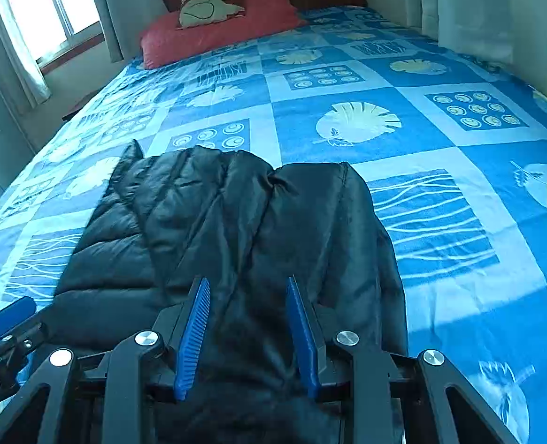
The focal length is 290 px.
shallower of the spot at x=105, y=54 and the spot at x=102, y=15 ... spot at x=102, y=15
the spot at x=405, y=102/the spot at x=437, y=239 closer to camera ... spot at x=437, y=239
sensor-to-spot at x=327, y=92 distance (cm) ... 50.5
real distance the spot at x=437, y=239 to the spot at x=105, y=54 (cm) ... 207.4
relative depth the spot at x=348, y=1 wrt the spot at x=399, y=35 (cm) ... 45.2
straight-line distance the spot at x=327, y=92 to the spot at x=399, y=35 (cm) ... 60.9
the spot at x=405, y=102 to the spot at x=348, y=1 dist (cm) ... 133.9
